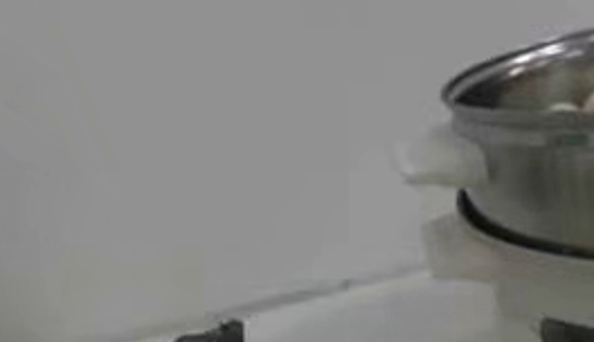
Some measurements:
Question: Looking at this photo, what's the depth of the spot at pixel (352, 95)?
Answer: ~71.4 cm

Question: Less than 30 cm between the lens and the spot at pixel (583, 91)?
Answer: nope

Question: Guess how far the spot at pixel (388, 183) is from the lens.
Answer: ~73.5 cm

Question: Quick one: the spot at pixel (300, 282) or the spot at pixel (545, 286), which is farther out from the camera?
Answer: the spot at pixel (300, 282)

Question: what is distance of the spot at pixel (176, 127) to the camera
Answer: ~71.8 cm

